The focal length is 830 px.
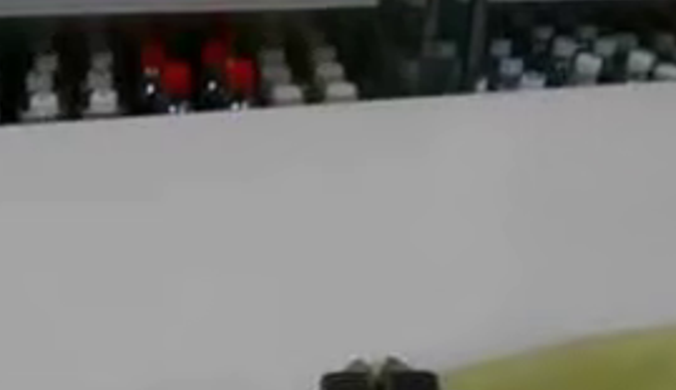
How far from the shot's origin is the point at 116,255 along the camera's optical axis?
33.7 cm

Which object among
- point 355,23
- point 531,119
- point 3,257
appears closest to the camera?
point 3,257

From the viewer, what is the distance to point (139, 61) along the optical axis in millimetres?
1014

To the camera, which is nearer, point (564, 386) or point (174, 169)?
point (564, 386)

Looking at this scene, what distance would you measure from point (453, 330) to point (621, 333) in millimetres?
64

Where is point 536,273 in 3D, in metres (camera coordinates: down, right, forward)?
(0.032, 0.083, 0.347)

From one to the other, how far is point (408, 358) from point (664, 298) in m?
0.116

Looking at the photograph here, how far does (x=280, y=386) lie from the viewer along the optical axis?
0.921 ft

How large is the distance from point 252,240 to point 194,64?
730 mm

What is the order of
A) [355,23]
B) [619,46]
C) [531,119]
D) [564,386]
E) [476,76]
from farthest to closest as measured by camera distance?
1. [619,46]
2. [355,23]
3. [476,76]
4. [531,119]
5. [564,386]

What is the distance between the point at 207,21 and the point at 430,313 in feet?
2.804

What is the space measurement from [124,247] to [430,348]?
0.133 m

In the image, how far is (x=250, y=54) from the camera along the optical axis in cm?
114.4

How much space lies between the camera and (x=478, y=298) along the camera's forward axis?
32.9cm

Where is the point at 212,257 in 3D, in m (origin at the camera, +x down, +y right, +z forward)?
(0.026, -0.051, 0.339)

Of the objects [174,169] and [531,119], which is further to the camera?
[531,119]

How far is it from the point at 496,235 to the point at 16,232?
206 millimetres

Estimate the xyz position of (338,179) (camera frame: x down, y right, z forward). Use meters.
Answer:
(-0.007, 0.000, 0.400)

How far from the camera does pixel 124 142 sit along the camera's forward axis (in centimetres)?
41.8

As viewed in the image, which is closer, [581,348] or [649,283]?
[581,348]

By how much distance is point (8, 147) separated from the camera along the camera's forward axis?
1.330ft

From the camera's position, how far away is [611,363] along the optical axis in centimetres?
29.5

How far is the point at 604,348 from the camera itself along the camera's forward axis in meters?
0.303
